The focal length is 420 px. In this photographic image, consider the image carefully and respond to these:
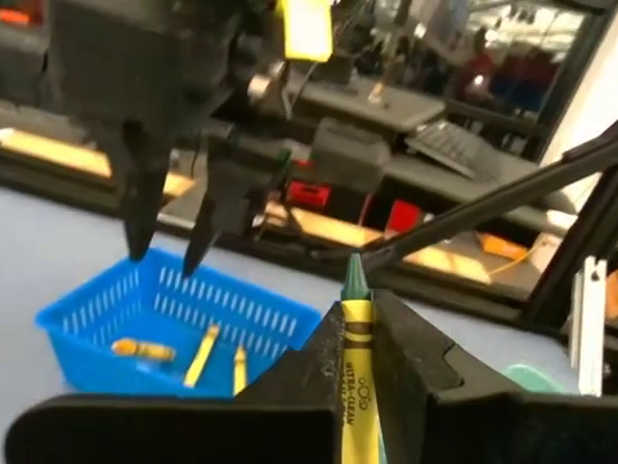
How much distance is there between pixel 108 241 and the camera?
16.10 inches

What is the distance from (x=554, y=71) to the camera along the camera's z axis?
252.9 centimetres

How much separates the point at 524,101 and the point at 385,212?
2375 millimetres

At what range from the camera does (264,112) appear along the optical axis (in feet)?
0.637

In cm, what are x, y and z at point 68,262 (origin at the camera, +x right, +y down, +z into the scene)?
(-21.4, 2.7, 36.6)

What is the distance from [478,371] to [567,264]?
1.465ft

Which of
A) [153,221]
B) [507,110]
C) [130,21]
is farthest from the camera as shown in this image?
[507,110]

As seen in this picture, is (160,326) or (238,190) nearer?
(238,190)

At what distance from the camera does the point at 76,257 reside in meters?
0.374

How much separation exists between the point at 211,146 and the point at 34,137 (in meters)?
0.539

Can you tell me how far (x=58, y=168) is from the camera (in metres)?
0.497

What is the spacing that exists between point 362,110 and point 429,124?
18.7cm

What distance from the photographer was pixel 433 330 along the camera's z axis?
79mm

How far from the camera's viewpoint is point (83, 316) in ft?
0.870

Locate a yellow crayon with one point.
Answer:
(352, 375)

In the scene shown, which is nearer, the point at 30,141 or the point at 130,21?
the point at 130,21

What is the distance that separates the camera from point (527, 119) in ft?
8.587

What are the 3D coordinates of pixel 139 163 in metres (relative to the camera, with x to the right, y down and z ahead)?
(-0.082, -0.033, 0.200)
